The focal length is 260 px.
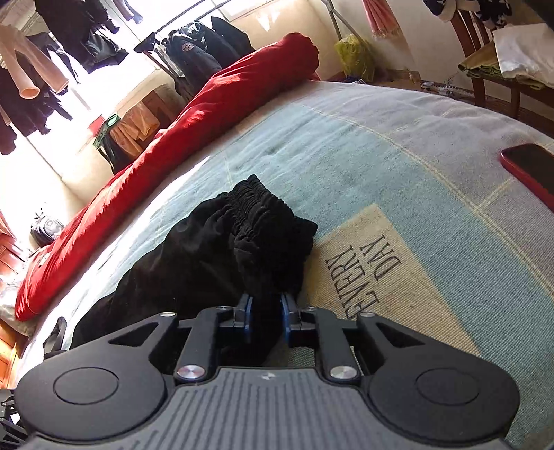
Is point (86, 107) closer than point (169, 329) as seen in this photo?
No

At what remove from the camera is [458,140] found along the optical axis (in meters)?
0.18

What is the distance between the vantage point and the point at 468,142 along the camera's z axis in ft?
0.57

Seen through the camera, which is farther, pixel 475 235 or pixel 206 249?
pixel 206 249

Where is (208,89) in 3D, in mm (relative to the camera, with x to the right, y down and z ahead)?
(-183, -446, 668)

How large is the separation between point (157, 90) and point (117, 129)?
41.2 centimetres

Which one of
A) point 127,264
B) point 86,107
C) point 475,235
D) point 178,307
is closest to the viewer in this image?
point 475,235

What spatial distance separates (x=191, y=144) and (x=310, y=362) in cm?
66.6

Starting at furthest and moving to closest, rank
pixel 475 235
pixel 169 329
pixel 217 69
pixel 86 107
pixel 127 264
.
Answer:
pixel 86 107, pixel 217 69, pixel 127 264, pixel 475 235, pixel 169 329

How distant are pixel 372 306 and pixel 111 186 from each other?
3.056 feet

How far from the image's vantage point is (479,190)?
0.14 meters

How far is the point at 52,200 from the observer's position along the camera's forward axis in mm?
1869

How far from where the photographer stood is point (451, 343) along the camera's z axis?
10.0 centimetres

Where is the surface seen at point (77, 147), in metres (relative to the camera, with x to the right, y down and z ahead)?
(-1.964, -0.926, 1.977)

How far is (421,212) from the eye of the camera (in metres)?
0.16

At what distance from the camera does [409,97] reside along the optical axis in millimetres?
291

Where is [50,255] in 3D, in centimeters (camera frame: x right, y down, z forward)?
(-107.3, 8.2, 92.2)

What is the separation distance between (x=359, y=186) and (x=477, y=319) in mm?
154

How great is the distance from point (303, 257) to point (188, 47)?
1524 millimetres

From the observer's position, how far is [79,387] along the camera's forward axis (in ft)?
0.14

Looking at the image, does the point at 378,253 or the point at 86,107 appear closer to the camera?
the point at 378,253

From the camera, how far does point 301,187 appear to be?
0.877 ft

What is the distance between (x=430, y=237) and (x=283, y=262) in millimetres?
100
